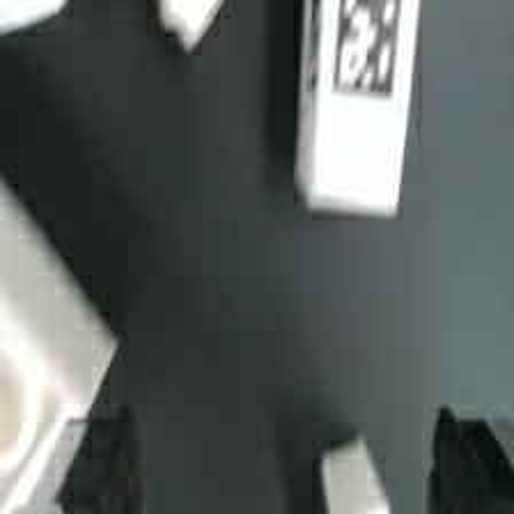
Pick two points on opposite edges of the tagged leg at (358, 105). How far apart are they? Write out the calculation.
Actual size: about 3.6 cm
Edge pixels: (299, 102), (407, 109)
Size in the image = sqrt((407 - 299)^2 + (109 - 102)^2) = 108 px
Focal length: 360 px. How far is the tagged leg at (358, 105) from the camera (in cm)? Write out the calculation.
Distance from the camera = focal length * actual size / size in the image = 360 * 3.6 / 108 = 12.0 cm
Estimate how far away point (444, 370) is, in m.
0.163
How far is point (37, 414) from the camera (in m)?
0.128
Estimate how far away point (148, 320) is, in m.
0.148
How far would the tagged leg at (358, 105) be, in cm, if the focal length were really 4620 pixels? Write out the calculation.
Distance from the camera = focal length * actual size / size in the image = 4620 * 3.6 / 108 = 154.0 cm
